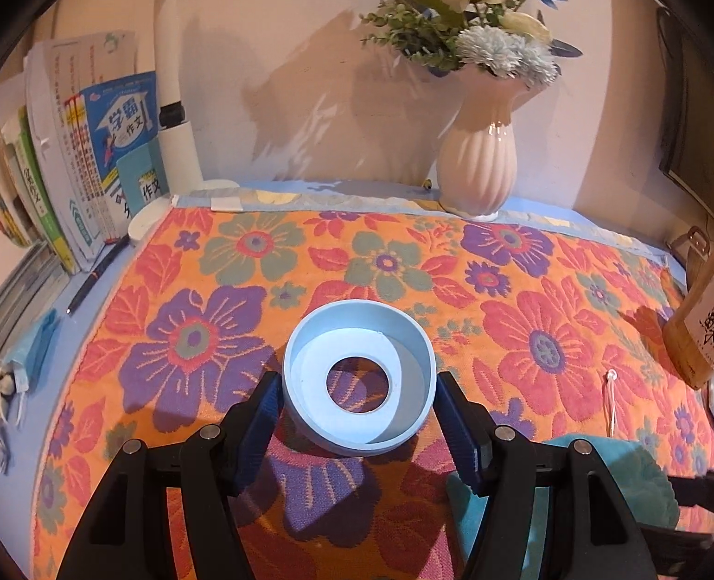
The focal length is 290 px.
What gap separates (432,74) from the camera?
0.902ft

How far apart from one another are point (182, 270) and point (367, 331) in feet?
0.545

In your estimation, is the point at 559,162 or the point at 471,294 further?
the point at 559,162

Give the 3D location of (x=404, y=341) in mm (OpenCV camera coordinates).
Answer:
(22, 24, 132)

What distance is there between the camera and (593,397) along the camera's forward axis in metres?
0.130

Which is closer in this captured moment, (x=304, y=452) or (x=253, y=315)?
(x=304, y=452)

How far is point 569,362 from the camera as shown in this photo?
15.2 cm

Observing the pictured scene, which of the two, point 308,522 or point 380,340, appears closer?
point 308,522

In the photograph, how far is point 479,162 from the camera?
0.245 m

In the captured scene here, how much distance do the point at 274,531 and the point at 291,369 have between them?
0.247ft

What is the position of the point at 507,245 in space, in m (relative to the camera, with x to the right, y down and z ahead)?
(0.146, -0.044, 0.247)

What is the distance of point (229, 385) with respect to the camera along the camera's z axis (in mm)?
138

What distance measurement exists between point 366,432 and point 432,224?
8.33 inches

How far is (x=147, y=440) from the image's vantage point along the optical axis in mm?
106

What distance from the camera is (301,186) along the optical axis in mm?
357

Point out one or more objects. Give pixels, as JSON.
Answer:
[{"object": "blue ring", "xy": [359, 378]}]

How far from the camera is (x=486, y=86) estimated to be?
0.656 ft

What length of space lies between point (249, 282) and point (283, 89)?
0.269 metres
